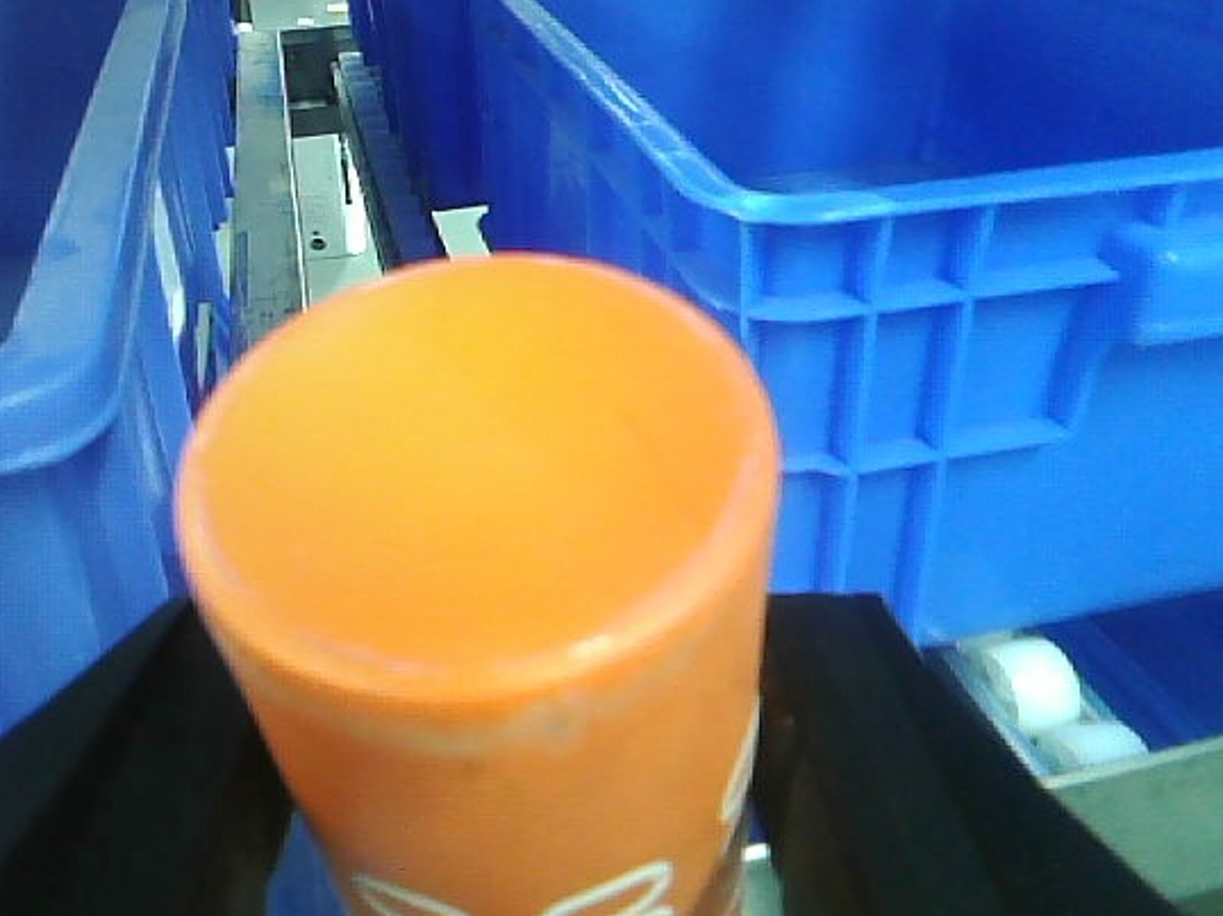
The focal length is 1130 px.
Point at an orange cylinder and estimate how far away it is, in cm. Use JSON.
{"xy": [476, 512], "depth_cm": 7.9}
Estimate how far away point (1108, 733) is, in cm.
34.8
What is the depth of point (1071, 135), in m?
0.59
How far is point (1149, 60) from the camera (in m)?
0.54
